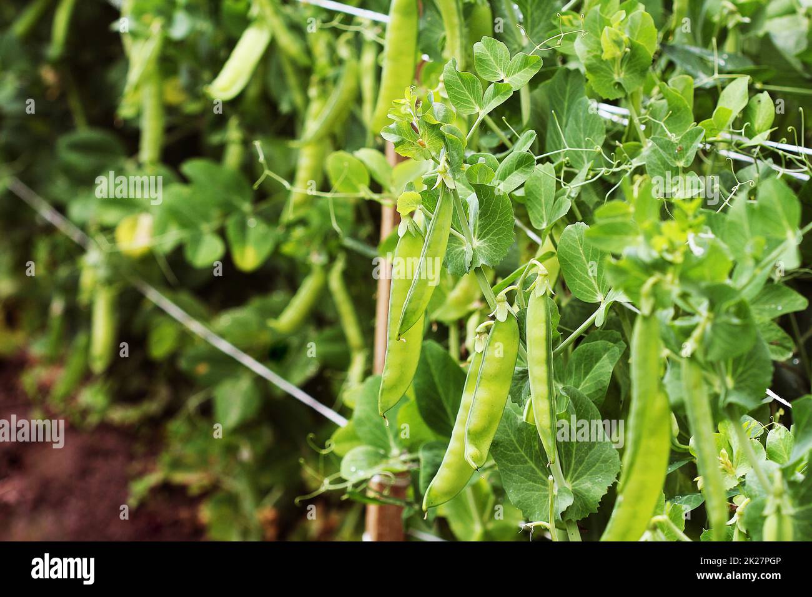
The real-world distance between the green leaf near <438, 388> and the green pea pod near <643, 438> is approximately 0.158 m.
To fit around the green pea pod near <643, 438>, the fingers should spread 0.015 m.
At its longest, the green pea pod near <643, 438> measures roughly 0.083 m.
